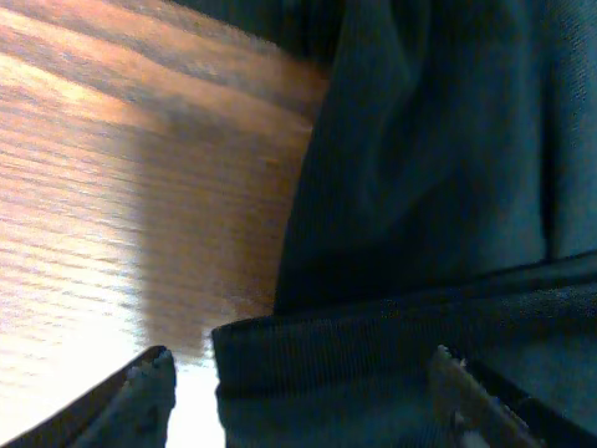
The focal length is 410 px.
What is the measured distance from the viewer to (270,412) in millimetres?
105

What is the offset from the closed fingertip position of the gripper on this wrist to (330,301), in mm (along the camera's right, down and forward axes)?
(8, -12, 17)

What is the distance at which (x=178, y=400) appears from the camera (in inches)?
4.71

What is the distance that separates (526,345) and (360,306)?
51 millimetres

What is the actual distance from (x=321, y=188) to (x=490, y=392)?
5.9 centimetres

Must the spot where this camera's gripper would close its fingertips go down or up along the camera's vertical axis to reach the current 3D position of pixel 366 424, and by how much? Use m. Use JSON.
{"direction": "down", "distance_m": 0.020}

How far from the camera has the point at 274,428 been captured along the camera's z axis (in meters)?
0.106

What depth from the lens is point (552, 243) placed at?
0.381ft

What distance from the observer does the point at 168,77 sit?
0.106 meters

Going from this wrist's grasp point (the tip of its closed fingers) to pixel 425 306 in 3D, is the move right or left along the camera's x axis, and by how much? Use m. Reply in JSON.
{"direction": "right", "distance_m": 0.034}

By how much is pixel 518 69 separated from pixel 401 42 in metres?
0.033

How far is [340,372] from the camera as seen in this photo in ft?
0.343

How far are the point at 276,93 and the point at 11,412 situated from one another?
0.119 metres

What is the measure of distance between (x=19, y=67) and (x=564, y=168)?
0.487 ft

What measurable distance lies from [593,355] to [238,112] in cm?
12.5

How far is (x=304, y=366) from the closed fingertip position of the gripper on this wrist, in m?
0.009

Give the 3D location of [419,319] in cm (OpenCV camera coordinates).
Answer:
(3.3, 2.6, 10.9)

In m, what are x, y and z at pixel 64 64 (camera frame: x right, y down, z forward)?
(-0.061, -0.041, 0.104)

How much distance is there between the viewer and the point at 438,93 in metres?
0.106

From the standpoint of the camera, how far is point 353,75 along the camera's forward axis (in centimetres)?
10.0

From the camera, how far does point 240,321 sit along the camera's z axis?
107 mm

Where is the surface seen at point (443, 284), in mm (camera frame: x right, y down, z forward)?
(41, 17, 114)
